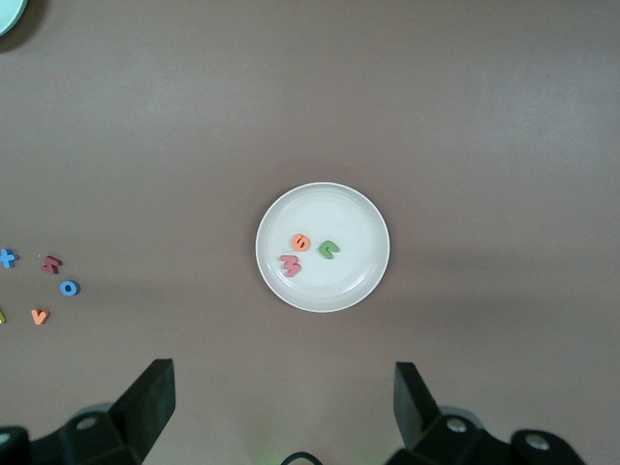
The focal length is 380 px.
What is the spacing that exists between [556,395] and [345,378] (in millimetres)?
357

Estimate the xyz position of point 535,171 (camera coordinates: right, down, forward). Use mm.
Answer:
(332, -93, 555)

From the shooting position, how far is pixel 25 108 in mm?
543

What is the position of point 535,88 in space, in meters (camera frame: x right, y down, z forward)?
(0.319, -0.208, 0.532)

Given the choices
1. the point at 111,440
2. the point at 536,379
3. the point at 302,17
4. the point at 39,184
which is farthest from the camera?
the point at 536,379

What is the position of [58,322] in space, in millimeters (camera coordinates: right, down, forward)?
(-416, 144, 608)

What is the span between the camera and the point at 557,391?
0.62m

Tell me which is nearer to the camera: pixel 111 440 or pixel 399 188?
pixel 111 440

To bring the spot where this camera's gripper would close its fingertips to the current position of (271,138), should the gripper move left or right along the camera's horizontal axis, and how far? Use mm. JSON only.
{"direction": "left", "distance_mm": 49}

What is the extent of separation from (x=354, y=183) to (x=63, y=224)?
0.45 metres

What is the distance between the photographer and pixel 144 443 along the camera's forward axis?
123mm

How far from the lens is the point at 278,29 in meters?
0.52

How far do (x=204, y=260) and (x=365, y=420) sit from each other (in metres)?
0.39

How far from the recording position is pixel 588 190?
0.56 metres

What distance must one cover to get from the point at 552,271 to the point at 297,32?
52.7cm

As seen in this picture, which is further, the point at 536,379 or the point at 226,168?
the point at 536,379

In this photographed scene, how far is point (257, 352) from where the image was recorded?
2.022ft

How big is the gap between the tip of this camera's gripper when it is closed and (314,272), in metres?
0.42

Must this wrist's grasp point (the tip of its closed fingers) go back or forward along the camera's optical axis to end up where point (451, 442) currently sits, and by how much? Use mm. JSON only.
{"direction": "back", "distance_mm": 66}

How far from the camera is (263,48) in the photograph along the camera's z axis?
0.52 m

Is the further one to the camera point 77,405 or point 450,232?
point 77,405

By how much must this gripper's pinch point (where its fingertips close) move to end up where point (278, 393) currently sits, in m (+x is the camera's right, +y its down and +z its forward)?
(-0.046, 0.210, 0.467)

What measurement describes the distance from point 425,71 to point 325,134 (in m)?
0.17

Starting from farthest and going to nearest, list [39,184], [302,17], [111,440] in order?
[39,184], [302,17], [111,440]

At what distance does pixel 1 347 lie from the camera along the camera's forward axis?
0.62 m

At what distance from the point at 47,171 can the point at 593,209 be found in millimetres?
829

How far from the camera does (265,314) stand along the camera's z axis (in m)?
0.60
